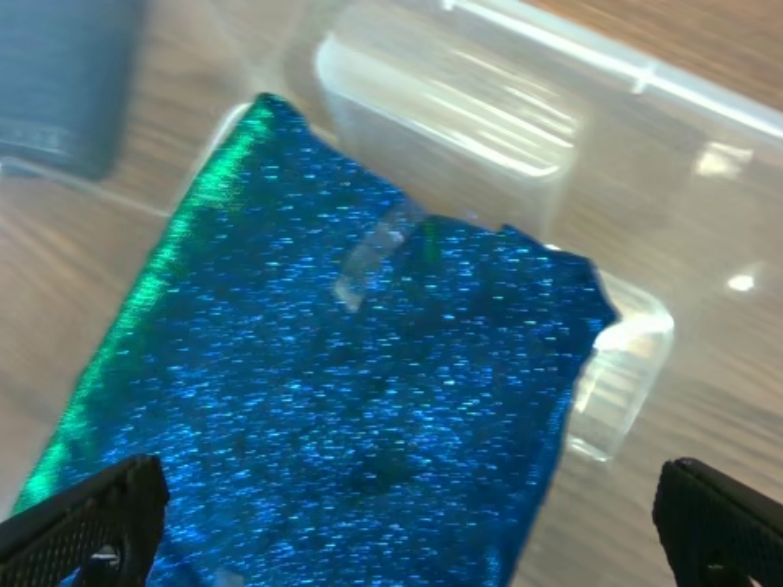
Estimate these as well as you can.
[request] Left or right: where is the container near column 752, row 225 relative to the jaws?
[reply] Right
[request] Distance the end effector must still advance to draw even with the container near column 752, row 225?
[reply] Around 162 mm
